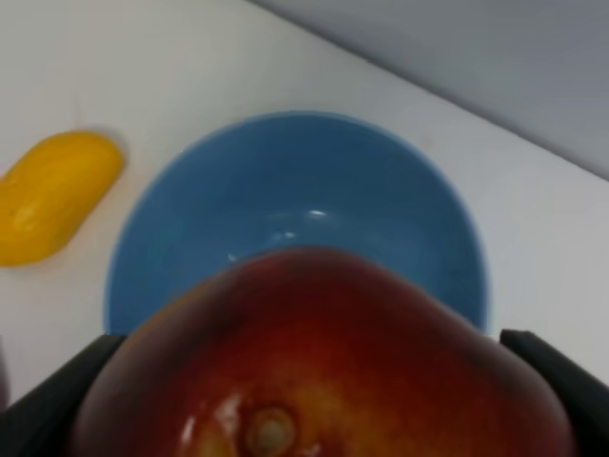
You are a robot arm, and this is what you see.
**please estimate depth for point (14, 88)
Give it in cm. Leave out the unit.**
48.9

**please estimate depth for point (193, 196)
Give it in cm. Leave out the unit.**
36.4

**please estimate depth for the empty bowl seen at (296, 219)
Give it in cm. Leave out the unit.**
39.0

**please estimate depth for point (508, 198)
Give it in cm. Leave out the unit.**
37.5

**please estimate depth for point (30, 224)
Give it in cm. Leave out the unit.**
39.3

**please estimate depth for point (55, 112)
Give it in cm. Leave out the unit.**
47.1

